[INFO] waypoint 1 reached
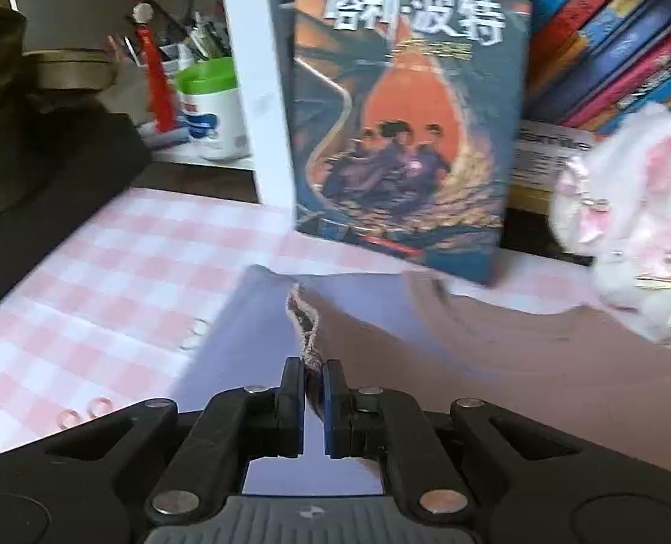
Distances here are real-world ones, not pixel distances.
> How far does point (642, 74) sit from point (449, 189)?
8.2 in
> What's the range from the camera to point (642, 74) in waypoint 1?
11.3 in
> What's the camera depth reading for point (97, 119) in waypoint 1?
17.7 in
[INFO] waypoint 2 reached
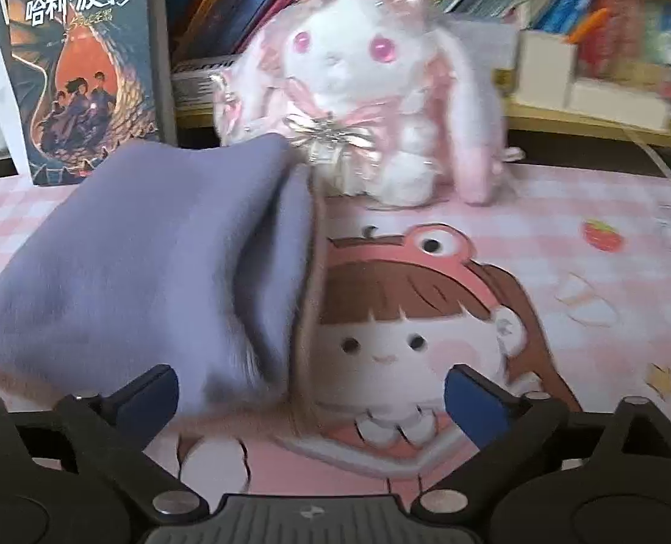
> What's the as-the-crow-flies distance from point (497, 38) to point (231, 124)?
10.5 in
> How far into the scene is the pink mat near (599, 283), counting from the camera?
10.8 in
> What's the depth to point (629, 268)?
11.2 in
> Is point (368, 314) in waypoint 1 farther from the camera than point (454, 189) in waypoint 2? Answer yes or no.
no
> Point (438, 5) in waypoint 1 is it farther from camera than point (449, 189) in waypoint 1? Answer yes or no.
no
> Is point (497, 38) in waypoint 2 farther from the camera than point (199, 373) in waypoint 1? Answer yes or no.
yes
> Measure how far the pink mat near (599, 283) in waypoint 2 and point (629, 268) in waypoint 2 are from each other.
1.5 in
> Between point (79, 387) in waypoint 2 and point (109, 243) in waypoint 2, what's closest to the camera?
point (79, 387) in waypoint 2
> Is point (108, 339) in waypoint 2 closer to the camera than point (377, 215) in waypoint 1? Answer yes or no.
yes
